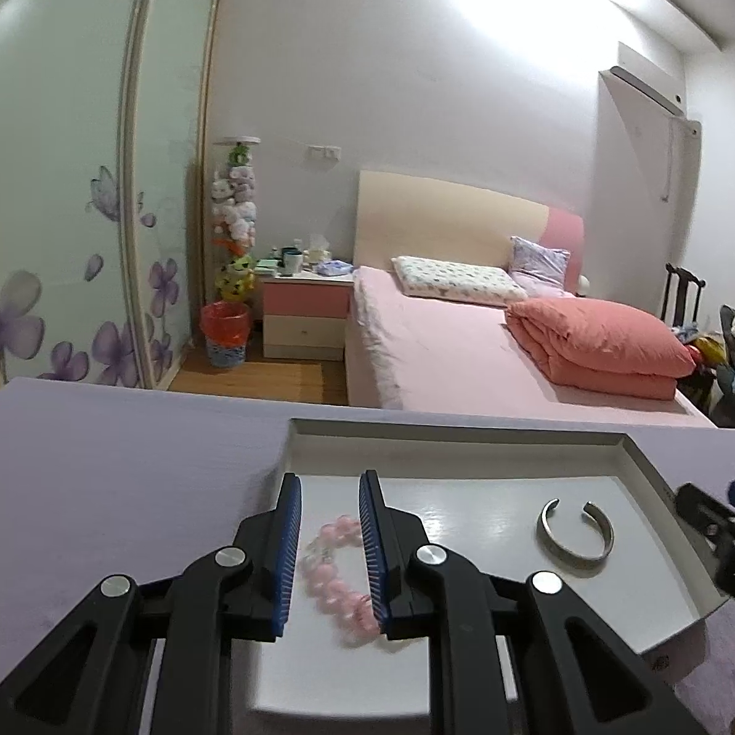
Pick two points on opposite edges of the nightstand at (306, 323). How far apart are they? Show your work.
Actual size ≈ 46.1 cm
Endpoints: (305, 359), (308, 272)
Apparent size = √((308 − 305)² + (359 − 272)²) = 87 px
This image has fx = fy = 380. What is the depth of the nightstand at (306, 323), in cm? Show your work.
Depth = focal length × actual size / apparent size = 380 × 46.1 / 87 = 201.4 cm
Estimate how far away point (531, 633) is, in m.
0.055
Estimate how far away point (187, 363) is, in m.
1.923
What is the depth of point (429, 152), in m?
1.762
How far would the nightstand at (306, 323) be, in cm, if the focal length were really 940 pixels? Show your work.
Depth = focal length × actual size / apparent size = 940 × 46.1 / 87 = 498.1 cm
